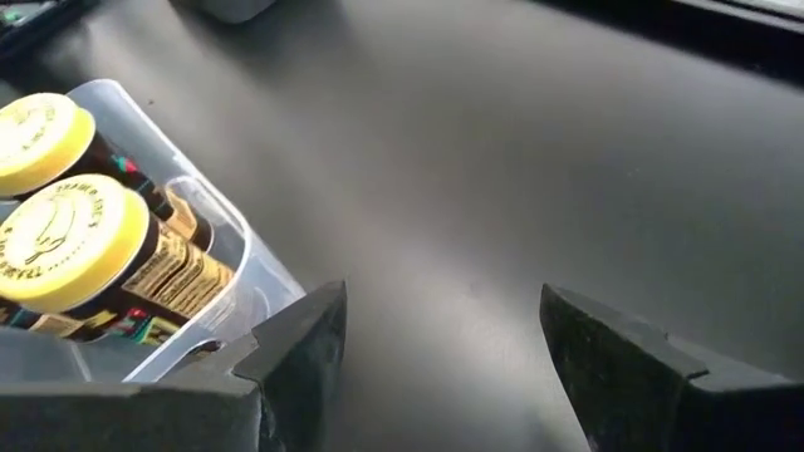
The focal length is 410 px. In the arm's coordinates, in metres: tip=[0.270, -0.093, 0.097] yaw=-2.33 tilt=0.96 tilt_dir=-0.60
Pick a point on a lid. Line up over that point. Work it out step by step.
Lid: pixel (73, 231)
Where the gripper would land: (479, 385)
Gap right in the picture ≈ -0.122 m
Gap up in the picture ≈ 0.029 m
Picture right, in the arm's axes = (cos(yaw), sin(yaw)) = (cos(-2.33), sin(-2.33)) = (-0.688, -0.725)
Picture up, in the arm's axes = (-sin(yaw), cos(yaw)) = (0.725, -0.688)
Move = gap right × picture right + gap up × picture up = -0.122 × (-0.688, -0.725) + 0.029 × (0.725, -0.688) = (0.105, 0.068) m
New position = tip + move = (0.270, -0.093) + (0.105, 0.068) = (0.375, -0.025) m
Length of the move = √(0.105² + 0.068²) = 0.125 m
Lined up before moving (within 0.02 m)? 0.125 ≥ 0.02, so no
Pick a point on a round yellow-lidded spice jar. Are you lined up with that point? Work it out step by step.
Round yellow-lidded spice jar: pixel (102, 268)
Where the gripper would land: (479, 385)
Gap right in the picture ≈ -0.114 m
Gap up in the picture ≈ 0.019 m
Picture right, in the arm's axes = (cos(yaw), sin(yaw)) = (cos(-2.33), sin(-2.33)) = (-0.688, -0.725)
Picture up, in the arm's axes = (-sin(yaw), cos(yaw)) = (0.725, -0.688)
Move = gap right × picture right + gap up × picture up = -0.114 × (-0.688, -0.725) + 0.019 × (0.725, -0.688) = (0.092, 0.070) m
New position = tip + move = (0.270, -0.093) + (0.092, 0.070) = (0.362, -0.023) m
Length of the move = √(0.092² + 0.070²) = 0.116 m
Lined up (within 0.02 m)? 0.116 ≥ 0.02, so no
